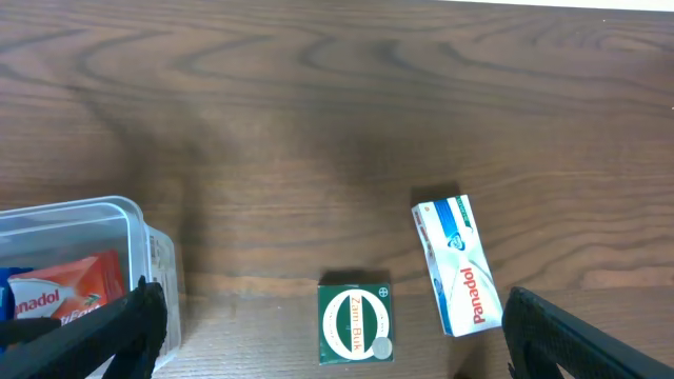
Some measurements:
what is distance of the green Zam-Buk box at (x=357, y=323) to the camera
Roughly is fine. Roughly 11 in.
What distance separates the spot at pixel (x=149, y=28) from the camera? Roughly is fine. Roughly 15 in.
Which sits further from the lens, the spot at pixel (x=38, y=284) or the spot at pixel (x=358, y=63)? The spot at pixel (x=358, y=63).
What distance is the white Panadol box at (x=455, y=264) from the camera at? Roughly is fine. Roughly 12 in.
